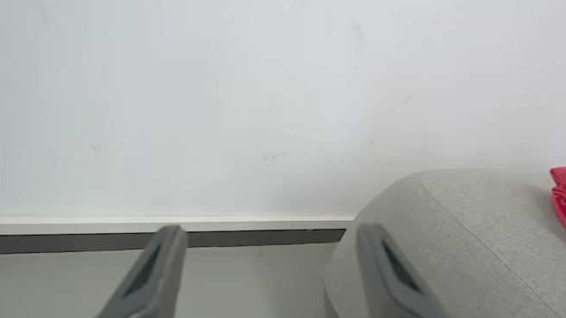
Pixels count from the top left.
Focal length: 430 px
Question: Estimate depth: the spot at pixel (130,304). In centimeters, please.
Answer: About 7.9 cm

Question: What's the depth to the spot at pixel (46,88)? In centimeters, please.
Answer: About 53.2 cm

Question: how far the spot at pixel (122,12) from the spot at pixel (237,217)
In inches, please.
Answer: About 15.9 in

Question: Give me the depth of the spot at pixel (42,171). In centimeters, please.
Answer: About 58.6 cm

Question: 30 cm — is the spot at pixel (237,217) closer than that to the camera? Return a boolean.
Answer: False

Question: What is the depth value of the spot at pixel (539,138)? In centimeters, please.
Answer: About 104.4 cm

